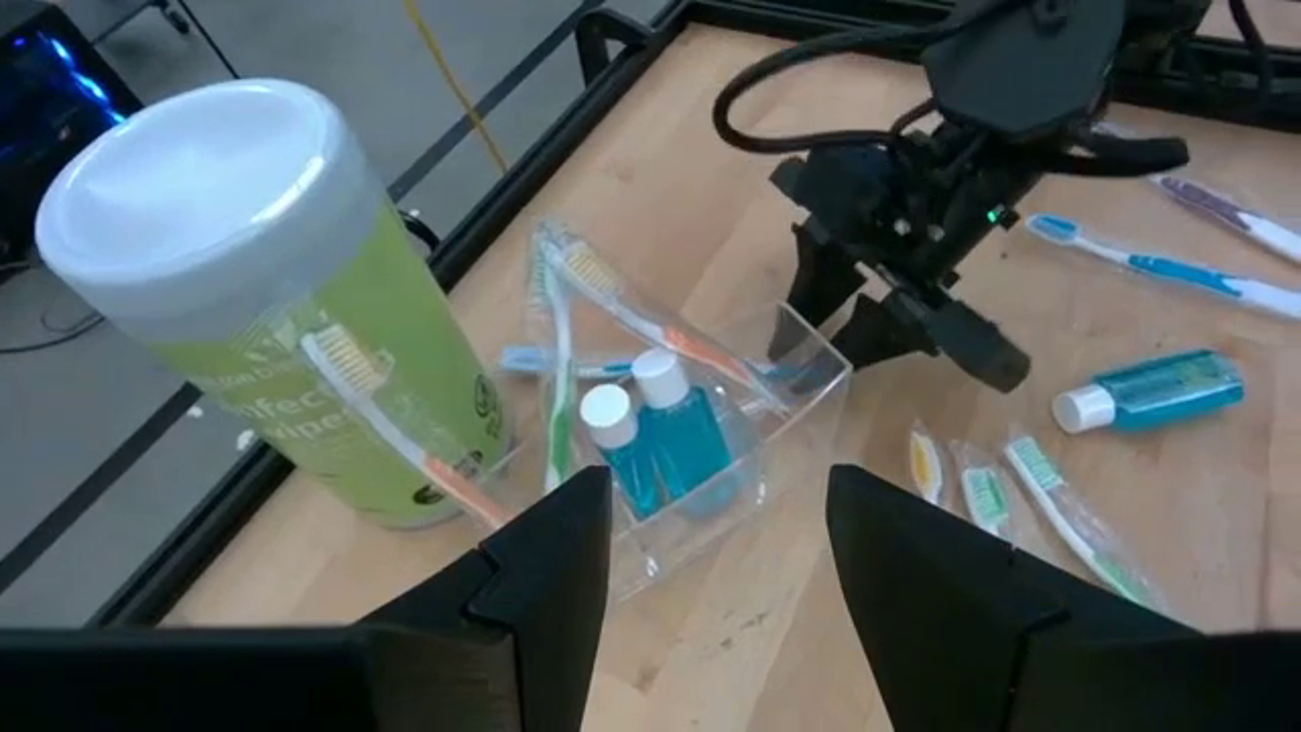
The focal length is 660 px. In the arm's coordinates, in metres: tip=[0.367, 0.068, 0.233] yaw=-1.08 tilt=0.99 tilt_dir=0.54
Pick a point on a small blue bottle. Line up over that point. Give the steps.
Small blue bottle: pixel (1149, 395)
Where the gripper would land: (719, 721)
Gap right in the image ~ 0.236 m
Gap up in the image ~ 0.147 m
Image right, in the arm's axes = (cos(yaw), sin(yaw)) = (cos(-1.08), sin(-1.08)) = (0.471, -0.882)
Image up, in the arm's axes = (-sin(yaw), cos(yaw)) = (0.882, 0.471)
Move = gap right * image right + gap up * image up = 0.236 * (0.471, -0.882) + 0.147 * (0.882, 0.471) = (0.241, -0.139) m
Goal = tip + move = (0.367, 0.068) + (0.241, -0.139) = (0.608, -0.071) m
Distance to move = sqrt(0.241**2 + (-0.139)**2) = 0.278 m
Lined up before moving (within 0.02 m)? 0.278 >= 0.02, so no
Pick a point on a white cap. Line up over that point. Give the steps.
White cap: pixel (1082, 405)
Where the gripper would land: (719, 721)
Gap right in the image ~ 0.199 m
Gap up in the image ~ 0.141 m
Image right, in the arm's axes = (cos(yaw), sin(yaw)) = (cos(-1.08), sin(-1.08)) = (0.471, -0.882)
Image up, in the arm's axes = (-sin(yaw), cos(yaw)) = (0.882, 0.471)
Move = gap right * image right + gap up * image up = 0.199 * (0.471, -0.882) + 0.141 * (0.882, 0.471) = (0.218, -0.109) m
Goal = tip + move = (0.367, 0.068) + (0.218, -0.109) = (0.585, -0.041) m
Distance to move = sqrt(0.218**2 + (-0.109)**2) = 0.244 m
Lined up before moving (within 0.02 m)? 0.244 >= 0.02, so no
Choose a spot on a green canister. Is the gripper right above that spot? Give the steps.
Green canister: pixel (224, 234)
Where the gripper would land: (719, 721)
Gap right in the image ~ -0.146 m
Gap up in the image ~ 0.105 m
Image right, in the arm's axes = (cos(yaw), sin(yaw)) = (cos(-1.08), sin(-1.08)) = (0.471, -0.882)
Image up, in the arm's axes = (-sin(yaw), cos(yaw)) = (0.882, 0.471)
Move = gap right * image right + gap up * image up = -0.146 * (0.471, -0.882) + 0.105 * (0.882, 0.471) = (0.024, 0.178) m
Goal = tip + move = (0.367, 0.068) + (0.024, 0.178) = (0.391, 0.246) m
Distance to move = sqrt(0.024**2 + 0.178**2) = 0.180 m
Lined up (within 0.02 m)? 0.180 >= 0.02, so no
